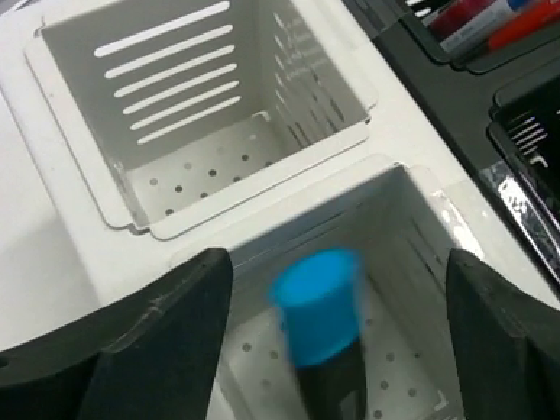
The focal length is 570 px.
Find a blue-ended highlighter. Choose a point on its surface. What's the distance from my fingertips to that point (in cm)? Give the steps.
Where the fingertips would meet: at (334, 260), depth ≈ 14.9 cm
Blue-ended highlighter: at (316, 293), depth ≈ 15.1 cm
Ahead = object depth - fingertip depth = 15.1 - 14.9 = 0.2 cm
Right of the fingertips ≈ -0.5 cm
Down from the fingertips ≈ 0.9 cm
Distance = √(ahead² + right² + down²) = √(0.2² + (-0.5)² + 0.9²) = 1.0 cm
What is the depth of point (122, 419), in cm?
8.5
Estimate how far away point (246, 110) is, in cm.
27.5
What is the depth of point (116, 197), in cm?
15.2
